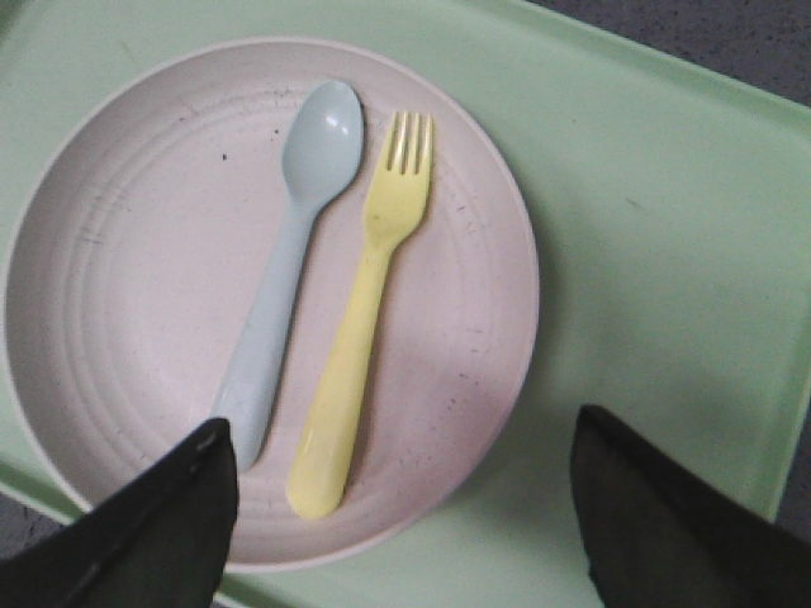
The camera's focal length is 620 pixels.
Should the gripper move up or down in the image if it needs to get closer to the pale green tray at <663, 174>?
Up.
Horizontally in the frame, is the hand to the right or left of the pale green tray at <663, 174>?
Left.
As pictured, are the gripper fingers to the left or the right of the speckled off-white plate at <147, 228>?
Right.
The pale green tray at <663, 174> needs to end up where the fork at <401, 180> is; how far left/right, up/down and forward/back should it go by the camera's axes?
Left: 112 mm, down: 4 mm and back: 10 mm.
